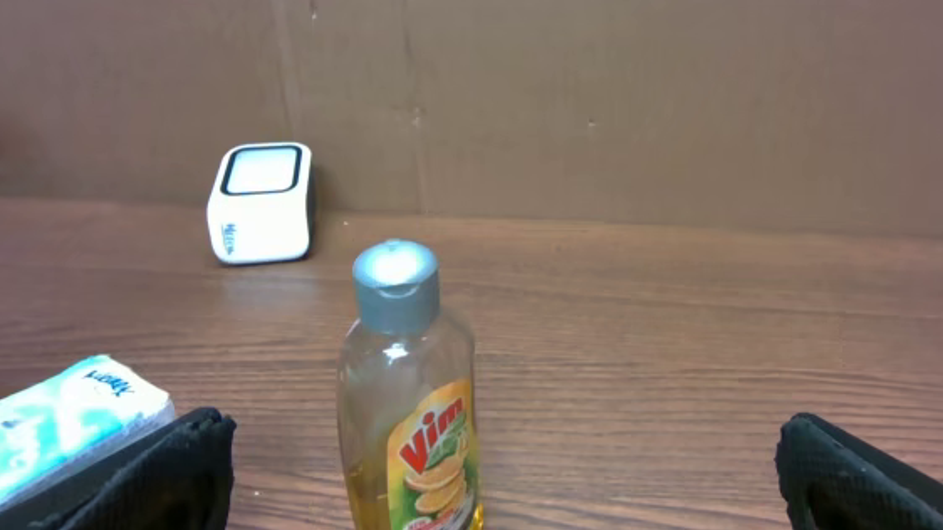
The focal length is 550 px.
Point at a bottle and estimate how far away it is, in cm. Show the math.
Location: (406, 369)
Edges: (338, 396), (472, 389)
Size in the image = √((472 − 338)² + (396 − 389)²) = 134 px
Physical size ≈ 5.3 cm
Depth = focal length × physical size ÷ size in the image = 550 × 5.3 ÷ 134 = 21.8 cm
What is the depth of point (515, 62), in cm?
56.4
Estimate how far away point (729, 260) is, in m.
0.55
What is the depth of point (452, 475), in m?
0.23
